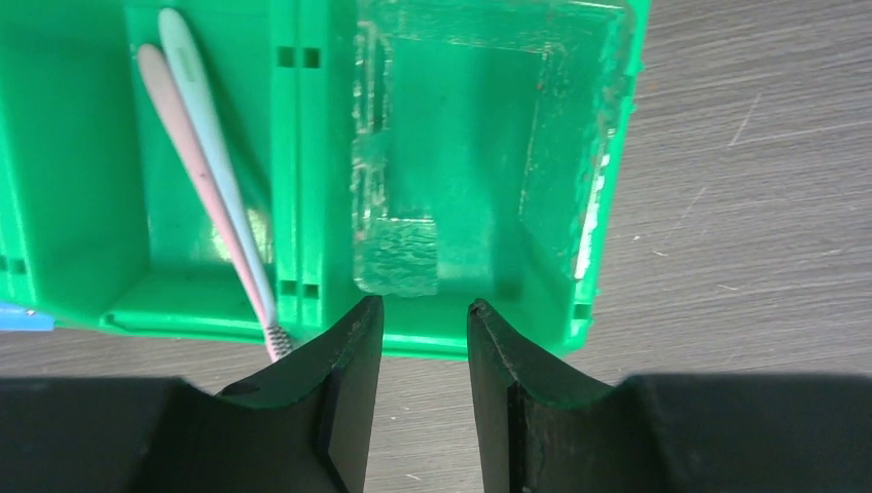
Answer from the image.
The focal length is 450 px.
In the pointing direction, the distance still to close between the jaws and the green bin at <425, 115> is 12.5 centimetres.
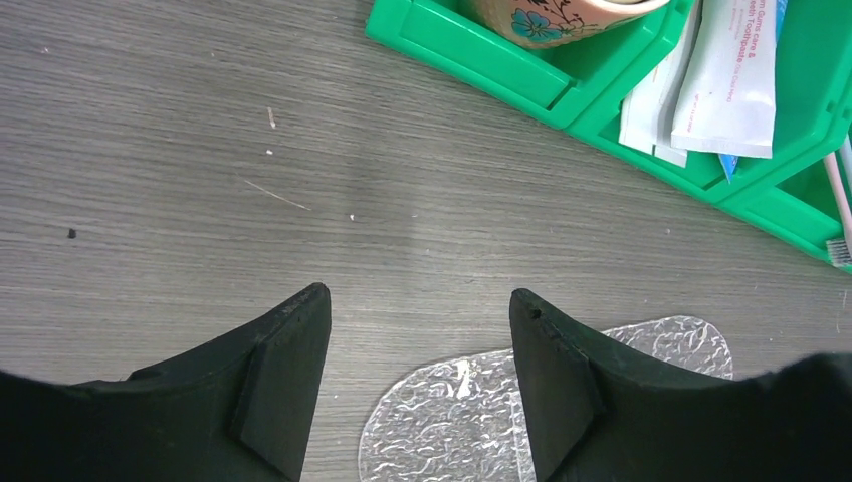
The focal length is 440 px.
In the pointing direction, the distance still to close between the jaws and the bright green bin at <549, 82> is 12.3 centimetres.
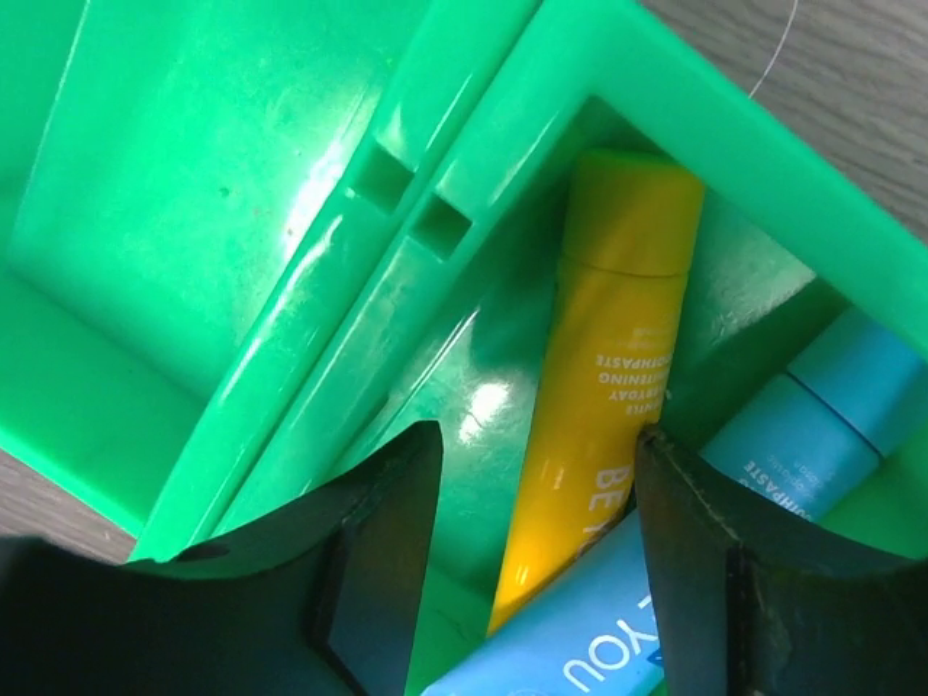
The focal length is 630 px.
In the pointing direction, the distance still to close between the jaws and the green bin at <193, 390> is 3.2 centimetres.
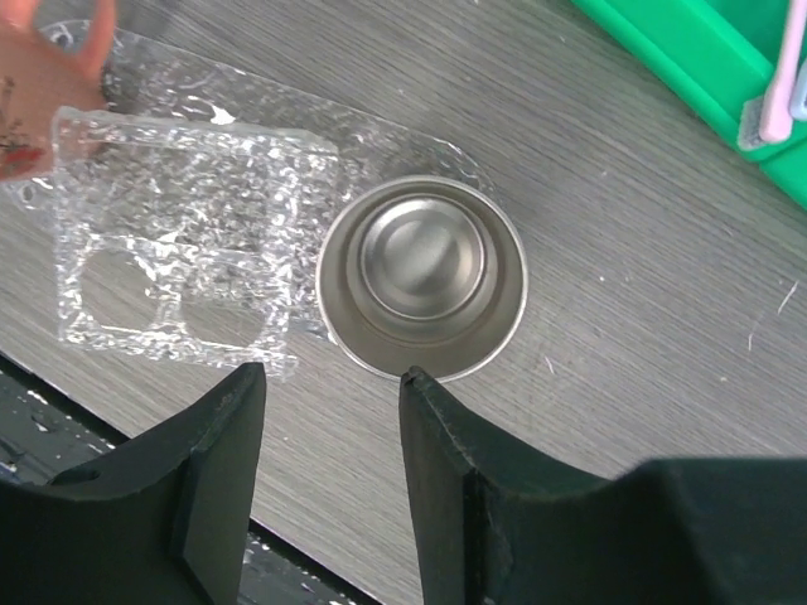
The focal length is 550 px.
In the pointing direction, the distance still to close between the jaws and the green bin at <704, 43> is 13.1 centimetres.
